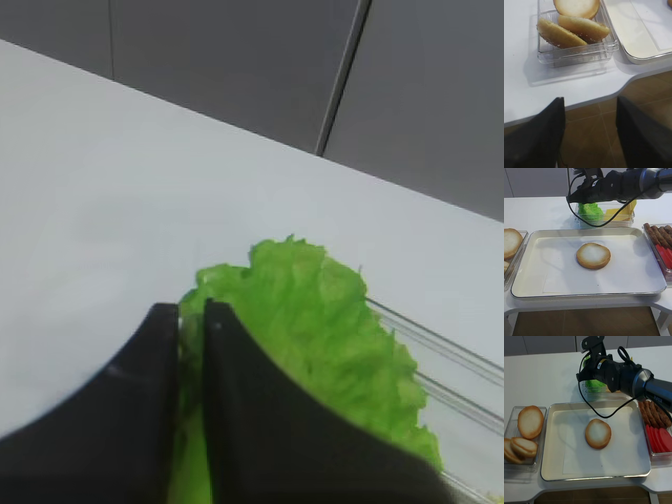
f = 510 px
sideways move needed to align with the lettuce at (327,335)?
4 cm to the right
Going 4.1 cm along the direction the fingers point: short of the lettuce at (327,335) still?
nope
